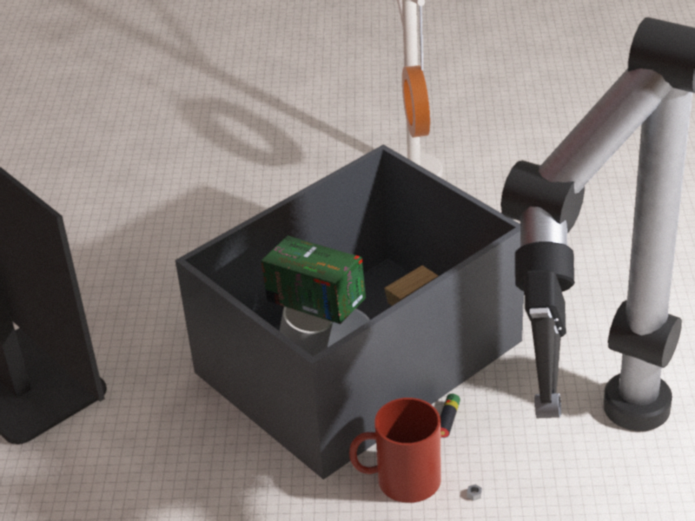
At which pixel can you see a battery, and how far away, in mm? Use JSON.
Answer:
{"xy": [448, 413], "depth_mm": 1967}

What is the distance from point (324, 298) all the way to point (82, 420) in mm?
414

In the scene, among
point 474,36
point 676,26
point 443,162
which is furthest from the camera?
point 474,36

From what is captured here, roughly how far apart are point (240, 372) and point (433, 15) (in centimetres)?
119.8

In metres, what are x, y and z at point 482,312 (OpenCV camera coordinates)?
(0.194, 0.074, 1.991)

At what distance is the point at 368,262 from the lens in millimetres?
2244

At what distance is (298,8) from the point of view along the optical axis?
294.9cm

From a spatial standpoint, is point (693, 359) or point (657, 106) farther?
point (693, 359)

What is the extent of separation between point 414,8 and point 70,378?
2.636 feet

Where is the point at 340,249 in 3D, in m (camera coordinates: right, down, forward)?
(-0.010, -0.017, 2.180)

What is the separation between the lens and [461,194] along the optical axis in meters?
2.035

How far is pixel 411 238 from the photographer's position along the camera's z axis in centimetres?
219.2

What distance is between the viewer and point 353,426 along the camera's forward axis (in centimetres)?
190.0

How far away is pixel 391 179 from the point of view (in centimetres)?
215.8

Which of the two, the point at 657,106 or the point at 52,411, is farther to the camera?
the point at 52,411

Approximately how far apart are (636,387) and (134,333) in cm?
77.9

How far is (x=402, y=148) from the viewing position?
8.270ft

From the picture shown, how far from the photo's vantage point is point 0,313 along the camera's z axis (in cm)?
196.0
